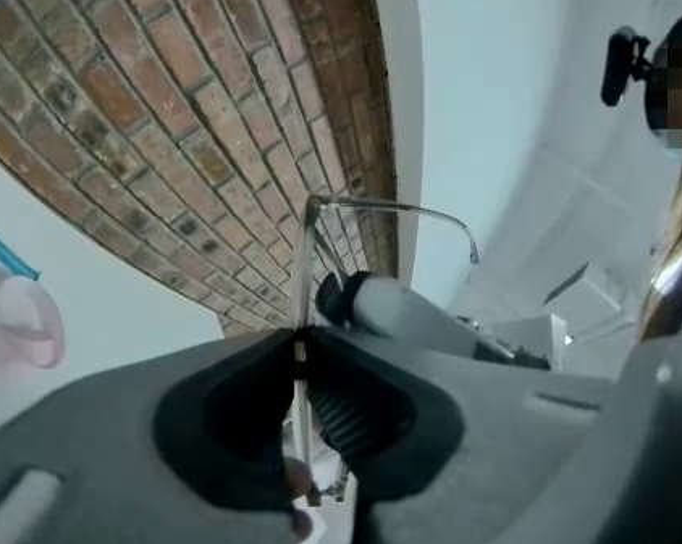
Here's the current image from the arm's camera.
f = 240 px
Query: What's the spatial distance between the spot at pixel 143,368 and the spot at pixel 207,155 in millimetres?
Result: 415
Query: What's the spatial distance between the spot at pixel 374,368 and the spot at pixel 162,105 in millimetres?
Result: 422
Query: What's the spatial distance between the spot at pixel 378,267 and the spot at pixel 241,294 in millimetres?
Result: 796
